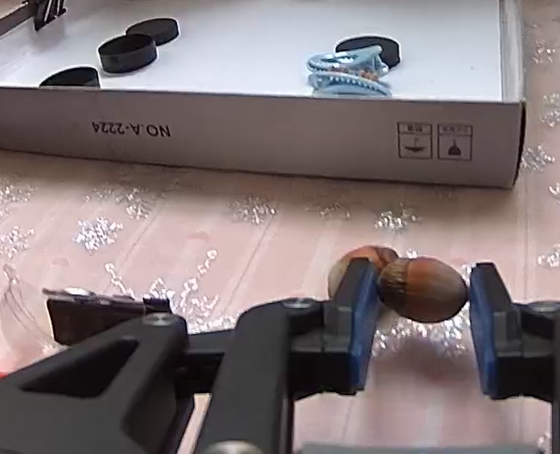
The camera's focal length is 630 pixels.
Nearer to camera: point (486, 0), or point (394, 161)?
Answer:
Point (394, 161)
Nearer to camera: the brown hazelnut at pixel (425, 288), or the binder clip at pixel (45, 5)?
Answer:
The brown hazelnut
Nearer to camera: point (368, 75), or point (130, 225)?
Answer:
Point (130, 225)
